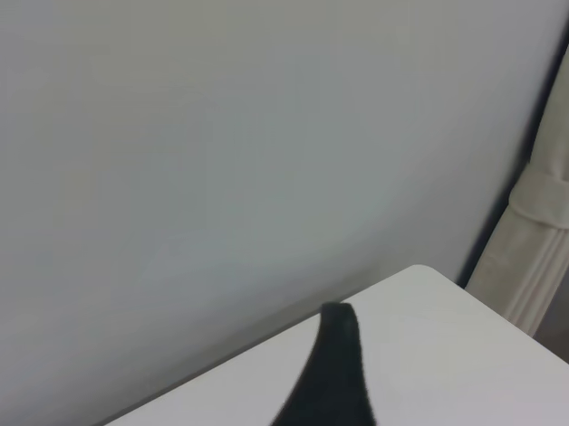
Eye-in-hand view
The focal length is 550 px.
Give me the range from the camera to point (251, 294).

~72.9 centimeters

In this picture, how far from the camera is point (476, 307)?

~82.6 centimeters

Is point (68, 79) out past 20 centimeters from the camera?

yes

